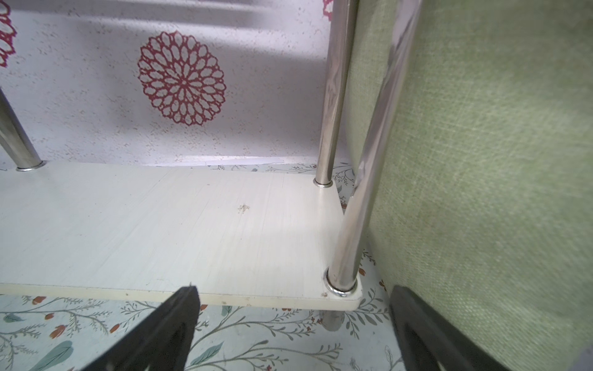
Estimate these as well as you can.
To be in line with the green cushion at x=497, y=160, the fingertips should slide 8.6 cm right.
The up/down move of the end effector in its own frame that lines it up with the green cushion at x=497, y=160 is 5.6 cm up.
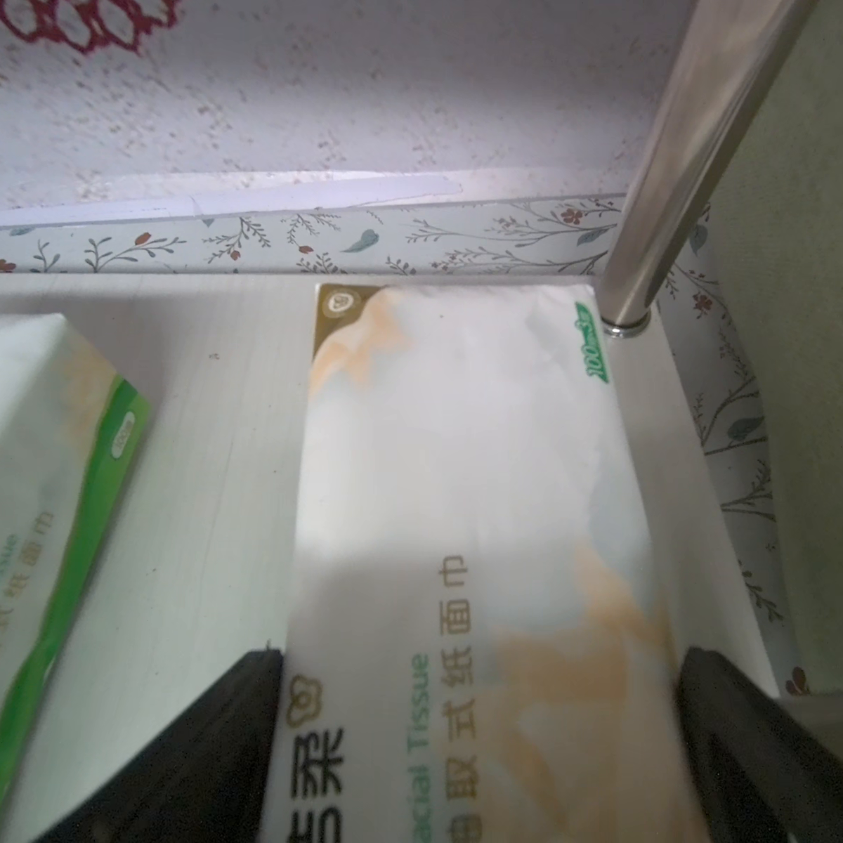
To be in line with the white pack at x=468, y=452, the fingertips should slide 0.4 cm left.
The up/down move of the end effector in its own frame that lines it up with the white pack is 2.9 cm up.
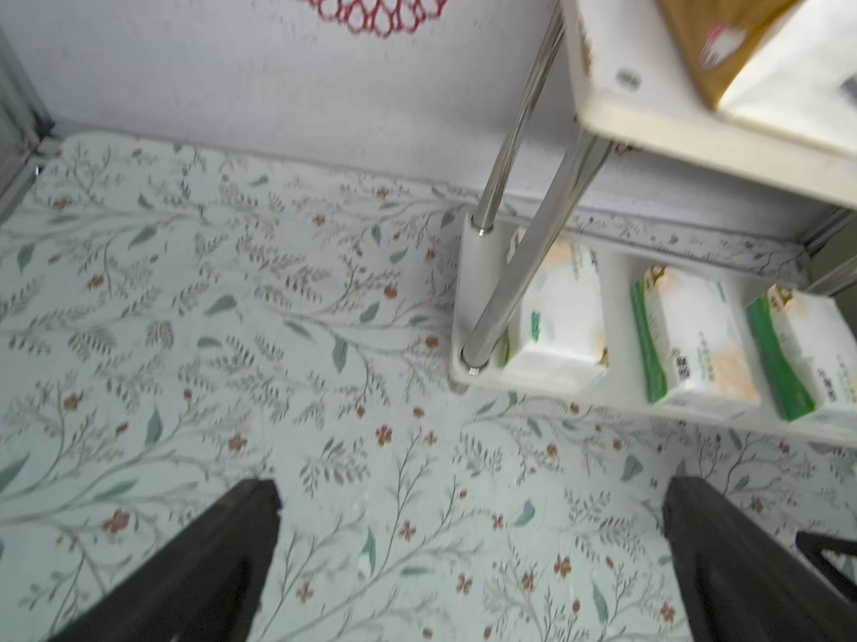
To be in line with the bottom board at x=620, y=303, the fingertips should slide 15.9 cm right.
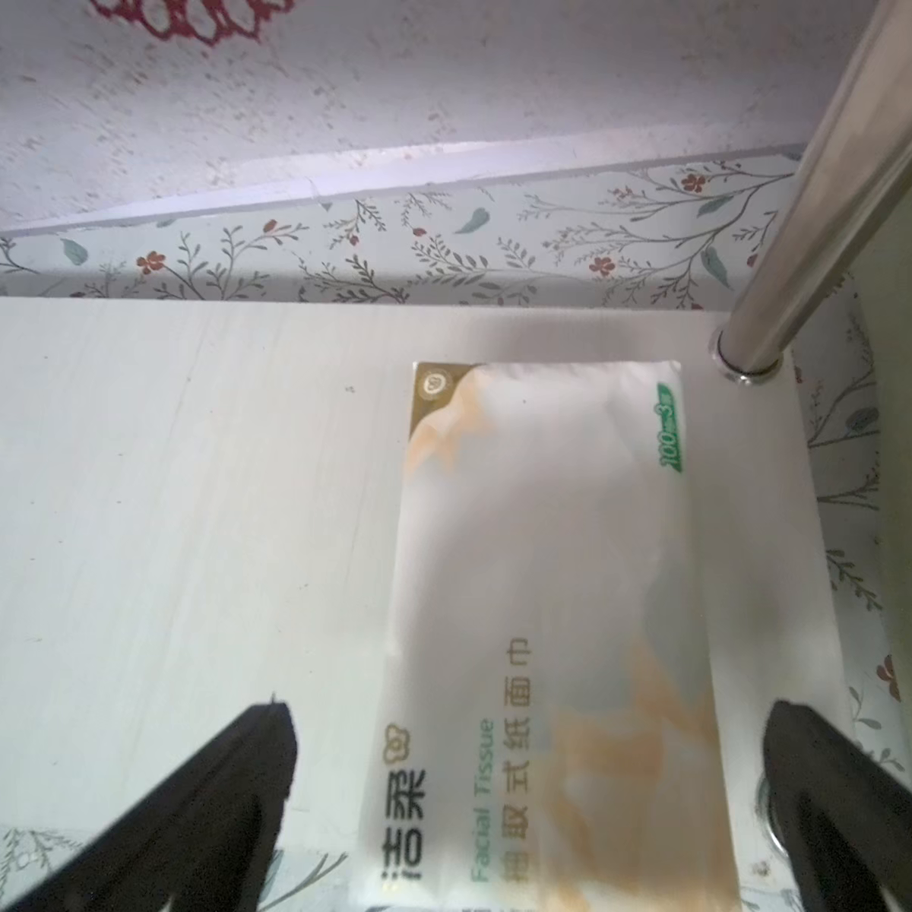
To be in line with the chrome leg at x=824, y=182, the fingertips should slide 8.6 cm right.
